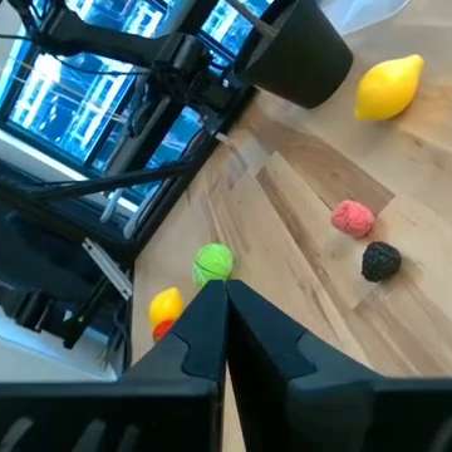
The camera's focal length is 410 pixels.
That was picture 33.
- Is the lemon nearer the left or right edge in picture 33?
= right
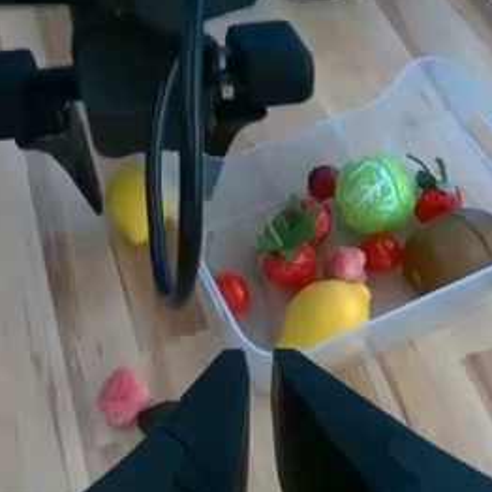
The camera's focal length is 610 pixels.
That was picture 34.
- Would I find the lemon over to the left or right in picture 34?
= right
